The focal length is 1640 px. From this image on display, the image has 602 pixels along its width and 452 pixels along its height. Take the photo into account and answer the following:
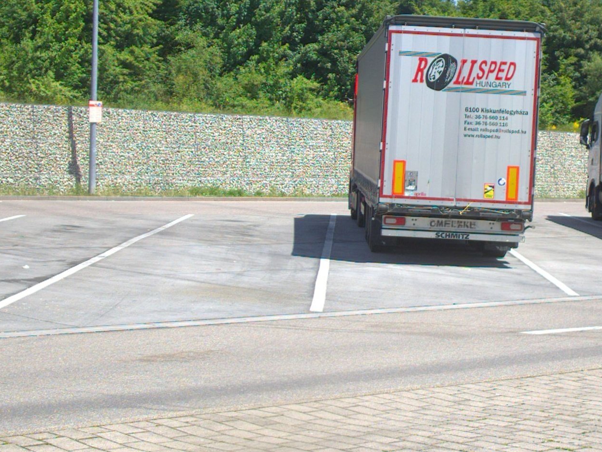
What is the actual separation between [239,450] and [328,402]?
92.0 inches

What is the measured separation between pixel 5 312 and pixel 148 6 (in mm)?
36861

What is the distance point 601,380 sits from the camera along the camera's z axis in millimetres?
11372

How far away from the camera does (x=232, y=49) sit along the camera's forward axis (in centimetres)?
5608

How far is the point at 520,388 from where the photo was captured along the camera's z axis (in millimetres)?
10816

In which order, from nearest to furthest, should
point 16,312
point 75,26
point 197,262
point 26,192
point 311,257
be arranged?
point 16,312, point 197,262, point 311,257, point 26,192, point 75,26

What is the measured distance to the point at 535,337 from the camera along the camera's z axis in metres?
16.0

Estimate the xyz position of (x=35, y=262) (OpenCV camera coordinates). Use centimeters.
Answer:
(-386, 53, 2404)

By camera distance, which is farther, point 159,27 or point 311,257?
point 159,27

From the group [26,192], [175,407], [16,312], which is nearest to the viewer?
[175,407]

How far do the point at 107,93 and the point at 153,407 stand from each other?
38019mm

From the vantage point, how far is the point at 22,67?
5031cm

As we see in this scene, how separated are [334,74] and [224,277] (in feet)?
123

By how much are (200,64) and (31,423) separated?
44.9 metres

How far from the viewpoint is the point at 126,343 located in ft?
49.2

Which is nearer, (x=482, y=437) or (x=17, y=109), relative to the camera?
(x=482, y=437)

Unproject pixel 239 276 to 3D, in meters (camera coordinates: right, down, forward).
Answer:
(-0.86, 0.70, 23.11)

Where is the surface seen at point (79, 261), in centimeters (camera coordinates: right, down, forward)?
(-329, 53, 2450)

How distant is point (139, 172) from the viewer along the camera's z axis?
49809 mm

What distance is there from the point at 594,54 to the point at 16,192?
33084mm

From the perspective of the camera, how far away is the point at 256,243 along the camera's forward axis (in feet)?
98.7

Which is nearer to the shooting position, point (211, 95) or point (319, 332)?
point (319, 332)

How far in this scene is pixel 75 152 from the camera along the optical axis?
48.3 meters
